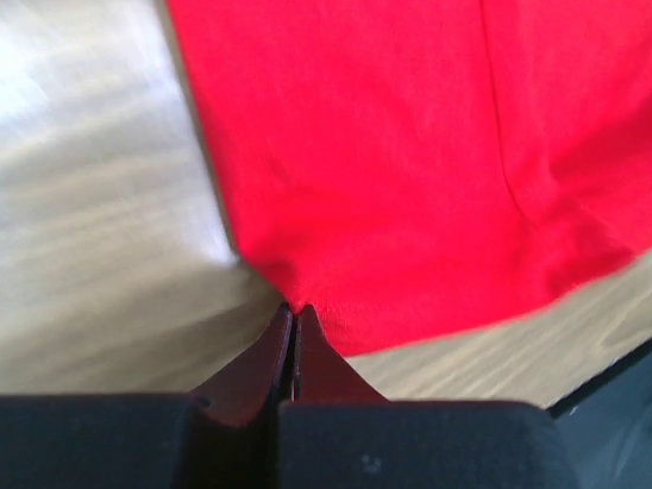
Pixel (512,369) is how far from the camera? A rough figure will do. 23 cm from the camera.
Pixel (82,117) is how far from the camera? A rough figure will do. 12 cm from the camera.
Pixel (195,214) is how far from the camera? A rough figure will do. 14 cm from the camera.
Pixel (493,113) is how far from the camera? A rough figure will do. 19 cm from the camera.
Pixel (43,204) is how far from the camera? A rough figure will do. 12 cm from the camera.
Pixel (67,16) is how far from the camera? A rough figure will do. 12 cm from the camera.
